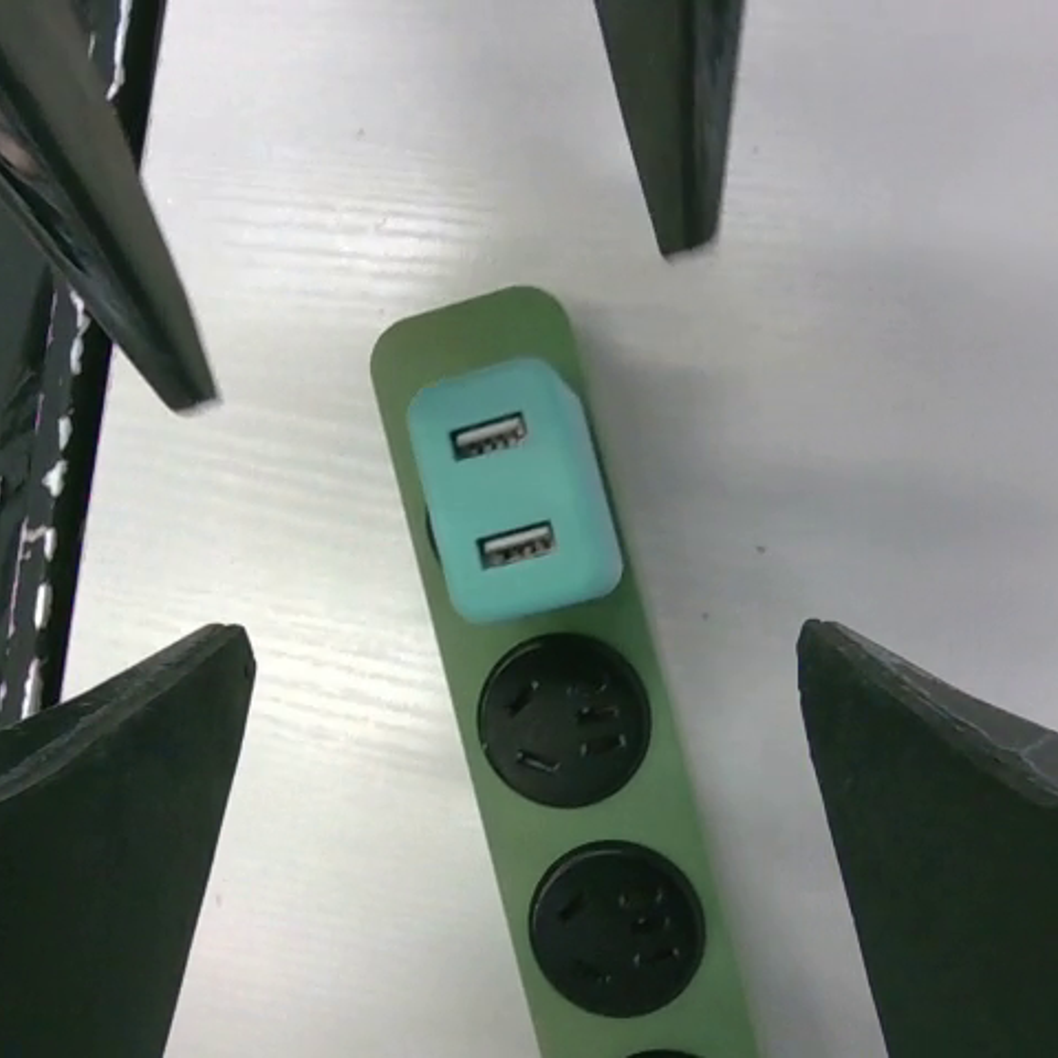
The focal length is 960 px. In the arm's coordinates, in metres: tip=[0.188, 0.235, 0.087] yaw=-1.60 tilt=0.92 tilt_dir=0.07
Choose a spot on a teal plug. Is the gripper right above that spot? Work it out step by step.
Teal plug: pixel (523, 530)
Going straight down, the gripper lands at: (552, 618)
Error right in the image: about 0.000 m
Error up in the image: about 0.018 m
Image right, in the arm's axes = (cos(yaw), sin(yaw)) = (cos(-1.60), sin(-1.60)) = (-0.029, -1.000)
Image up, in the arm's axes = (-sin(yaw), cos(yaw)) = (1.000, -0.029)
Move = error right * image right + error up * image up = 0.000 * (-0.029, -1.000) + 0.018 * (1.000, -0.029) = (0.018, -0.001) m
Target = tip + move = (0.188, 0.235) + (0.018, -0.001) = (0.206, 0.234) m
Length of the move = sqrt(0.018^2 + (-0.001)^2) = 0.018 m
Lined up (within 0.02 m)? 0.018 < 0.02, so yes
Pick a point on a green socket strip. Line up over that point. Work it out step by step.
Green socket strip: pixel (627, 968)
Going straight down, the gripper lands at: (552, 618)
Error right in the image: about 0.015 m
Error up in the image: about -0.072 m
Image right, in the arm's axes = (cos(yaw), sin(yaw)) = (cos(-1.60), sin(-1.60)) = (-0.029, -1.000)
Image up, in the arm's axes = (-sin(yaw), cos(yaw)) = (1.000, -0.029)
Move = error right * image right + error up * image up = 0.015 * (-0.029, -1.000) + (-0.072) * (1.000, -0.029) = (-0.072, -0.013) m
Target = tip + move = (0.188, 0.235) + (-0.072, -0.013) = (0.116, 0.222) m
Length of the move = sqrt((-0.072)^2 + (-0.013)^2) = 0.073 m
Lined up to begin with (within 0.02 m)? 0.073 >= 0.02, so no
